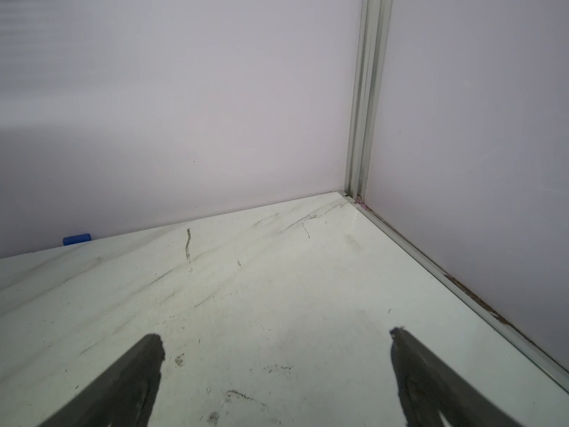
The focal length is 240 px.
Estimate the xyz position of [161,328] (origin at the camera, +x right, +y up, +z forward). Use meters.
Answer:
(-0.123, -0.107, 0.236)

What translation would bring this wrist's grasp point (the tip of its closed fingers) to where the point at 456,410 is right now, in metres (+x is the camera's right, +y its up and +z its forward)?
(0.049, 0.002, -0.032)

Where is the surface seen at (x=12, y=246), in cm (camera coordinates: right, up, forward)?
(-42.1, -4.7, 35.1)

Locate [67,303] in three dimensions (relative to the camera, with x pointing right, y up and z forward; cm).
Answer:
(-24.4, -9.5, 26.0)

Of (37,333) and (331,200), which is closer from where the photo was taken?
(37,333)

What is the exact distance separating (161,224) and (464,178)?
458 millimetres

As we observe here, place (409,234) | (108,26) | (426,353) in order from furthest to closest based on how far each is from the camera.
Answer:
(409,234), (108,26), (426,353)

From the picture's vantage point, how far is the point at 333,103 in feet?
1.38

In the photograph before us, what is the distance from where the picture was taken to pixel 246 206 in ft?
1.50

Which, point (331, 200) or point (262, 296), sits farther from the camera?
point (331, 200)

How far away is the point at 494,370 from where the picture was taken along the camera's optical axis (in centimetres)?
20.6

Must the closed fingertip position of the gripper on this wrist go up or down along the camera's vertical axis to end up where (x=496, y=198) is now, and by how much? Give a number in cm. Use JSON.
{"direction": "up", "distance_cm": 6.4}

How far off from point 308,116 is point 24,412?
45.4cm

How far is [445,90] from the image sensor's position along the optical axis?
0.30 metres

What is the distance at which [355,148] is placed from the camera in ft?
1.51

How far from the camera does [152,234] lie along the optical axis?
36.5cm

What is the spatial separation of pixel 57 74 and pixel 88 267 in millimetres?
234

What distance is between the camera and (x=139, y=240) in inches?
13.94

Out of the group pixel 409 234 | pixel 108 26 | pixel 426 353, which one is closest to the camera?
pixel 426 353

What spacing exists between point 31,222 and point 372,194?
57.5 centimetres

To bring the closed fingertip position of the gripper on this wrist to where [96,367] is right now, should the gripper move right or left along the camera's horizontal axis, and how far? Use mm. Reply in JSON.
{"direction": "left", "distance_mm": 159}

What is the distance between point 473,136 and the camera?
0.941 feet

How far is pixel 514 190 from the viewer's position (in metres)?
0.26

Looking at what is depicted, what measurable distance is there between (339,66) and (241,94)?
0.17 meters

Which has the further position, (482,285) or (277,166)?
(277,166)

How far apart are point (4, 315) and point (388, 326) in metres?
0.41

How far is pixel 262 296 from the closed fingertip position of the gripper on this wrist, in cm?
17.7
